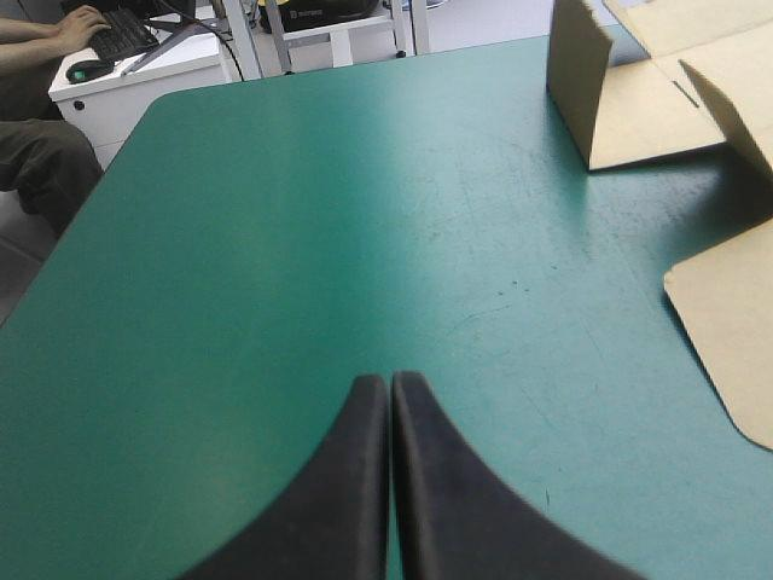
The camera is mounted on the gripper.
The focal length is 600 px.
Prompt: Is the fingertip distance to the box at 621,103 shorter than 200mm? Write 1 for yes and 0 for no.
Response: 0

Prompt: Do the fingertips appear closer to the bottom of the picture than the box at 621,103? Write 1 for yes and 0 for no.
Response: 1

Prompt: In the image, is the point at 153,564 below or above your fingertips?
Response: below

